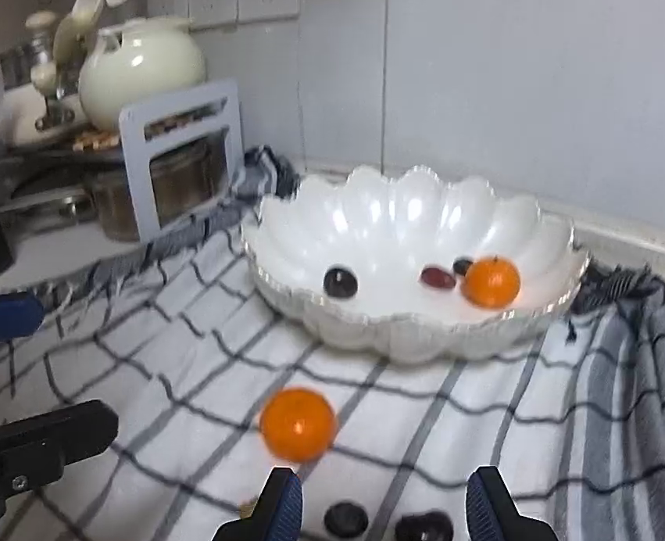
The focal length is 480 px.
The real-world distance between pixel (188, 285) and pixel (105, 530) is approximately 10.1 inches.
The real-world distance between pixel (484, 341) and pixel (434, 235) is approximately 8.2 inches.
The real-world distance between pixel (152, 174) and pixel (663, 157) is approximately 20.8 inches.
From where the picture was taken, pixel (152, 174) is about 19.4 inches away.
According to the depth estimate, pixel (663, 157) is 15.4 inches from the camera.
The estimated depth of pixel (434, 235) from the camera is 19.1 inches.
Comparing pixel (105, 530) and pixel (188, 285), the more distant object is pixel (188, 285).
